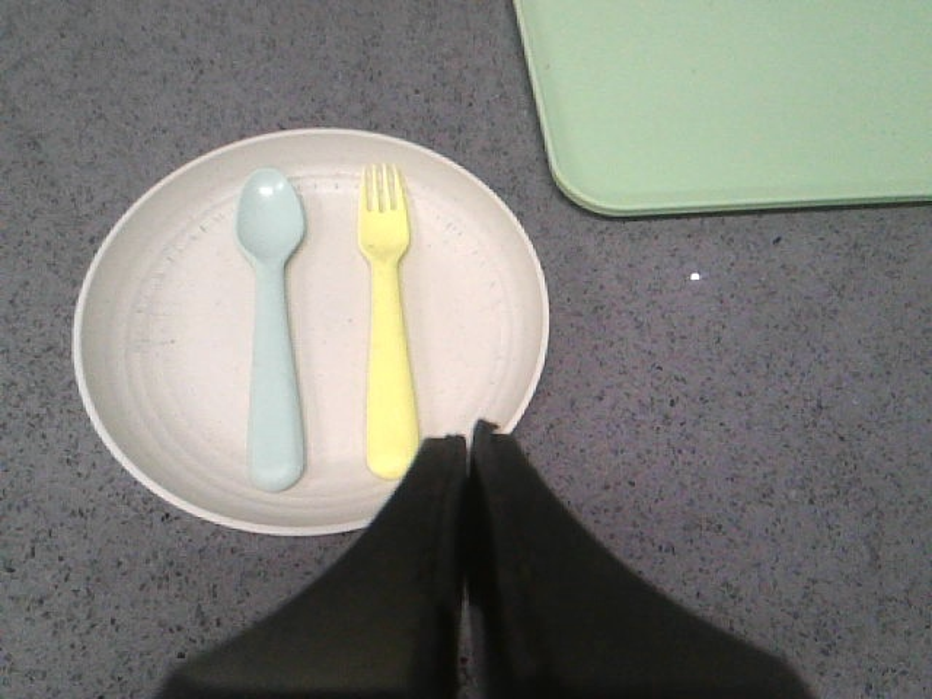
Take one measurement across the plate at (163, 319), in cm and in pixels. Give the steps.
Physical size ≈ 19.9 cm
Edge pixels: (111, 452), (498, 198)
Apparent size = √((498 - 111)² + (452 - 198)²) = 463 px
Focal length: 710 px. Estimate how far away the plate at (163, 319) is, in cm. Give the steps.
Distance = focal length × physical size / apparent size = 710 × 19.9 / 463 = 30.5 cm
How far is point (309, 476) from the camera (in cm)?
30.0
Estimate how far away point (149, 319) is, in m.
0.325
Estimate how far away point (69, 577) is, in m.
0.273
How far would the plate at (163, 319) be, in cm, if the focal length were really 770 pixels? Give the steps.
Distance = focal length × physical size / apparent size = 770 × 19.9 / 463 = 33.1 cm
